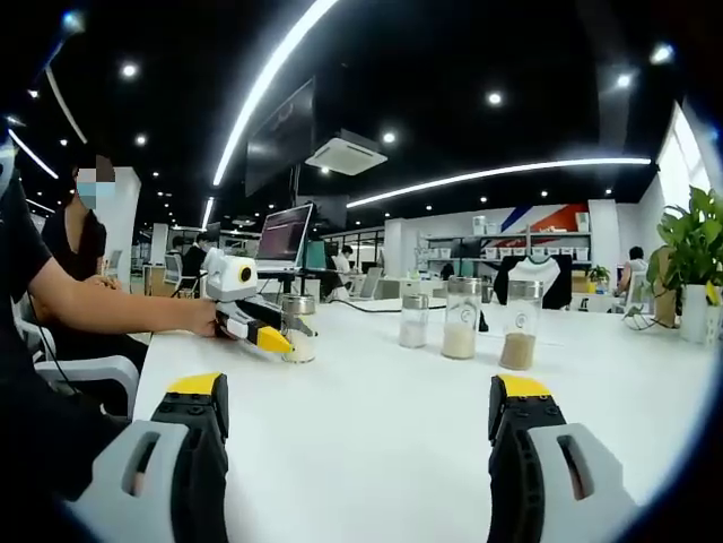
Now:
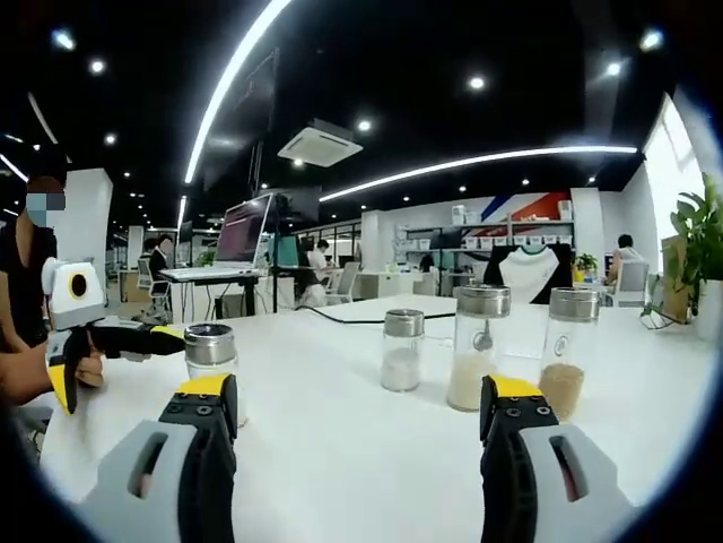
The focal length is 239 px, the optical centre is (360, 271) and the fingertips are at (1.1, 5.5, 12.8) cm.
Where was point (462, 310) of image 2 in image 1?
[450, 292]
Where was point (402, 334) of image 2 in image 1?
[413, 307]
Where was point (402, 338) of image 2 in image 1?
[413, 311]
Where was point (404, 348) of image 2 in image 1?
[416, 321]
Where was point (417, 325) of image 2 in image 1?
[424, 302]
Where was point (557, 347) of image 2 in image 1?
[518, 321]
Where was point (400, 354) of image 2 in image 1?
[412, 323]
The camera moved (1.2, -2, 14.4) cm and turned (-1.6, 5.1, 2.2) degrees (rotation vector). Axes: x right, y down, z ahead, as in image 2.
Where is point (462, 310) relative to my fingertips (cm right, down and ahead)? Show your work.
Same point in image 1: (450, 292)
Lens distortion: small
Without the rotation = (450, 292) rotated by (1.6, -5.1, -2.2) degrees = (427, 282)
Parallax in x = 427 - 462 = -35 px
Pixels from centre = 427 - 360 = 67 px
Depth = (focal length * move right - pixels from centre * move ahead) / parallax = (239 * 1.2 - 67 * 14.4) / (-35) = (286.8 - 964.8) / (-35) = -678 / (-35) = 19.4 cm
Right of the camera ~ 9.0 cm
Down from the camera ~ 3.4 cm
From the fingertips = (right, down, depth) - fingertips = (9.0, 3.4, 19.4) - (1.1, 5.5, 12.8) = (7.9, -2.1, 6.6) cm
Between the fingers? no
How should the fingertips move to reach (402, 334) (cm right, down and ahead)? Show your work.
Same point in image 1: (413, 307)
Lens distortion: small
Without the rotation = (413, 307) rotated by (1.6, -5.1, -2.2) degrees = (392, 298)
Parallax in y = 298 - 334 = -36 px
Pixels from centre = 298 - 271 = 27 px
Depth = (focal length * move down - pixels from centre * move ahead) / parallax = (239 * (-2) - 27 * 14.4) / (-36) = (-478 - 388.8) / (-36) = -866.8 / (-36) = 24.1 cm
Right of the camera ~ 4.5 cm
Down from the camera ~ 6.5 cm
From the fingertips = (right, down, depth) - fingertips = (4.5, 6.5, 24.1) - (1.1, 5.5, 12.8) = (3.4, 1.0, 11.3) cm
Between the fingers? no
